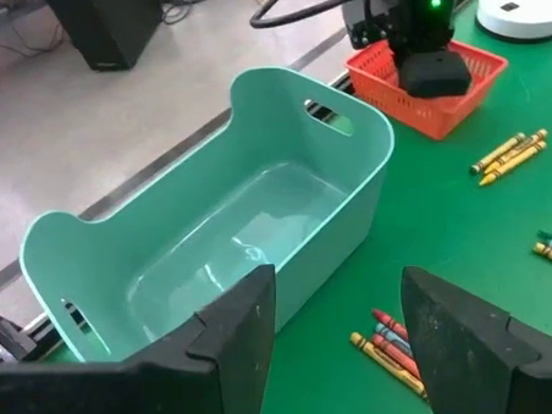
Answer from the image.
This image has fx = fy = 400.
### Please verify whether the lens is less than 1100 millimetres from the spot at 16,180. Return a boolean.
false

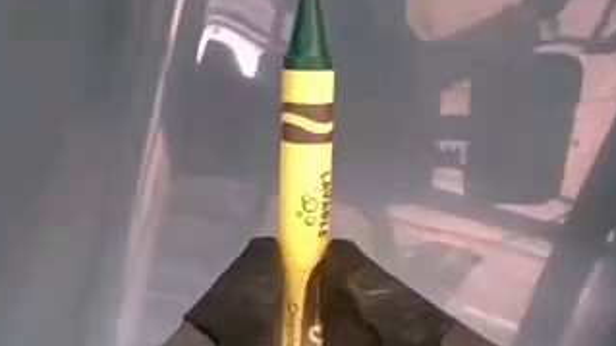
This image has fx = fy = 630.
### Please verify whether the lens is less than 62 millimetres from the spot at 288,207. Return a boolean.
false

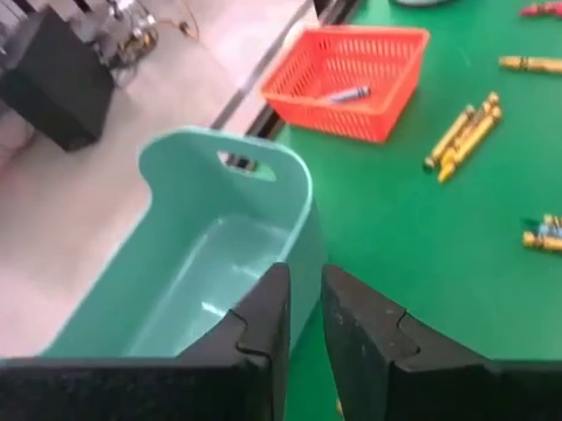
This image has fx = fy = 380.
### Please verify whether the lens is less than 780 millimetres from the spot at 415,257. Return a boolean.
true

